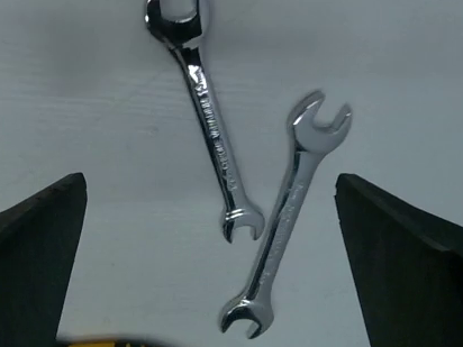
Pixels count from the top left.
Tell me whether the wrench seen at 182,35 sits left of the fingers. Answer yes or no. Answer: yes
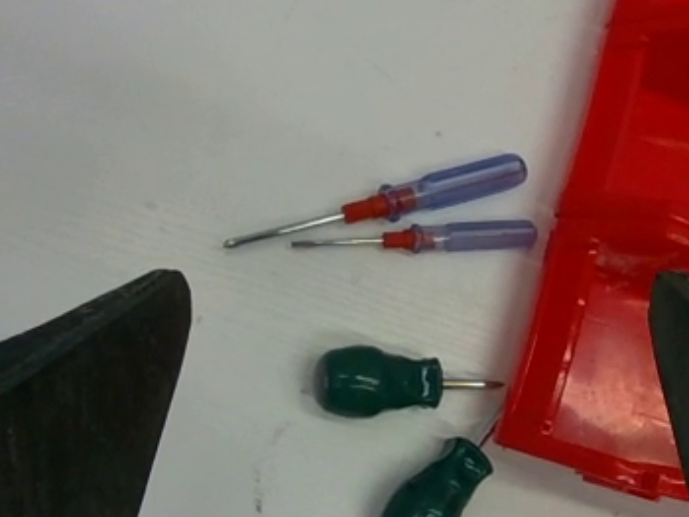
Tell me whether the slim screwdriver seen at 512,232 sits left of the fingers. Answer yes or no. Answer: no
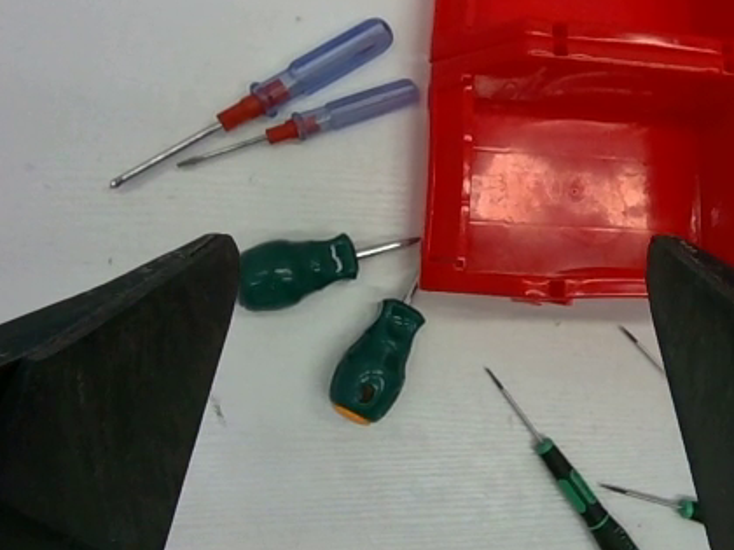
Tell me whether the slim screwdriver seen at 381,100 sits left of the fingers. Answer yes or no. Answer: yes
